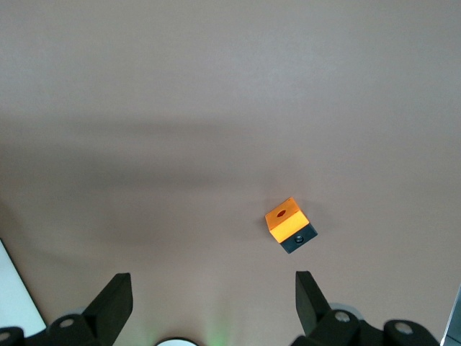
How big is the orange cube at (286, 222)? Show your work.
Real size ~ 9.2 cm
Edges: (276, 207), (302, 244)
Apparent size = sqrt((302 - 276)**2 + (244 - 207)**2) = 45 px
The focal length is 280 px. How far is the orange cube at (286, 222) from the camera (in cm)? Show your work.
Distance from the camera = focal length * real size / apparent size = 280 * 9.2 / 45 = 57.2 cm
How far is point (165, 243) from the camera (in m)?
0.623
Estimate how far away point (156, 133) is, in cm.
55.4
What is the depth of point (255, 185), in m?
0.587
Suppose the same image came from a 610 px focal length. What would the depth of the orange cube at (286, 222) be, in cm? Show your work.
Distance from the camera = focal length * real size / apparent size = 610 * 9.2 / 45 = 124.7 cm
